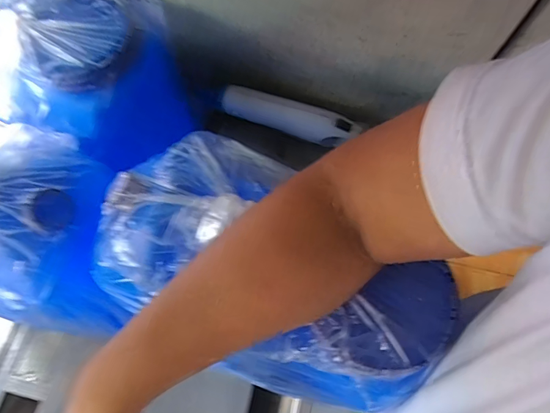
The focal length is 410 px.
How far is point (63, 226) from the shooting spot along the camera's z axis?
0.371 m

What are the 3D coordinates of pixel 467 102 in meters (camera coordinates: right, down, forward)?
(0.104, -0.056, 0.226)

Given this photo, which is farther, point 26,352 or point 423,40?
point 26,352

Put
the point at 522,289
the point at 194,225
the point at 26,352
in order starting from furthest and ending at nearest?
the point at 26,352, the point at 194,225, the point at 522,289

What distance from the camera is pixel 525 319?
8.37 inches

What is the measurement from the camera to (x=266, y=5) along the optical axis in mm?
436

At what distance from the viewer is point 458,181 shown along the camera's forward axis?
21.3 centimetres

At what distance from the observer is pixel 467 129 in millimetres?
217

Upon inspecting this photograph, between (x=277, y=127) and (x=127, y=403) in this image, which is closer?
(x=127, y=403)

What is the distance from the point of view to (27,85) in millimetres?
407

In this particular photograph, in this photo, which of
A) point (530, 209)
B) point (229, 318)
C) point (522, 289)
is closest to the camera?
point (530, 209)

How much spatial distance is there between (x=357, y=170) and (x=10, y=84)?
15.71 inches

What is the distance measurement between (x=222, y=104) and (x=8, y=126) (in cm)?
25.2

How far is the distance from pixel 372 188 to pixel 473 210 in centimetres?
5.6

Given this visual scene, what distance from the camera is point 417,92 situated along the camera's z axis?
1.683 feet

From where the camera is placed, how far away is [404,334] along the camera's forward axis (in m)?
0.307

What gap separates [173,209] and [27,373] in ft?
1.741

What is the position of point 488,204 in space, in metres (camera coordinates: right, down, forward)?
(0.108, -0.001, 0.209)

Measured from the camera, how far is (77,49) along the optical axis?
42.0cm

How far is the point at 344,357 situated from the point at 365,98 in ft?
1.159

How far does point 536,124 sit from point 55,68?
0.415 metres

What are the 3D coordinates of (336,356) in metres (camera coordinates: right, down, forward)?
(0.045, 0.110, 0.302)

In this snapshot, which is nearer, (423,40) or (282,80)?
(423,40)
